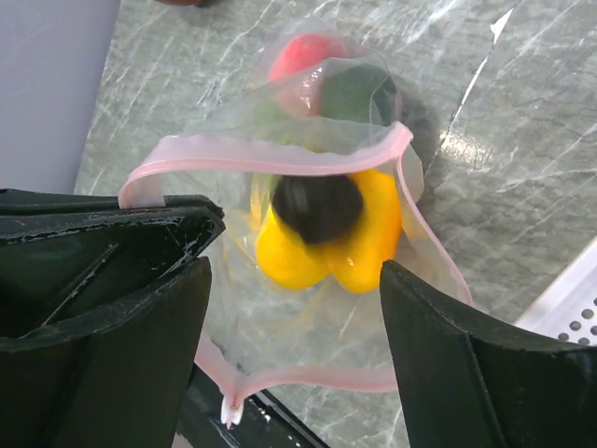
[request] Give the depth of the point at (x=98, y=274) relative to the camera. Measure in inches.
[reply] 5.2 in.
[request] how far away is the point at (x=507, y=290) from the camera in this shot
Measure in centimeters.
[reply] 28.9 cm.
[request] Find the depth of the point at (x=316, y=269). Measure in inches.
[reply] 11.2 in.
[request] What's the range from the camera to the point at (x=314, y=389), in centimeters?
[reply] 38.3 cm.
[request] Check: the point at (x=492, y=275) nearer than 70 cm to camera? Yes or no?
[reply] Yes.
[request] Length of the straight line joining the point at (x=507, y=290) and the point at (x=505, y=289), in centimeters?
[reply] 0.2 cm.
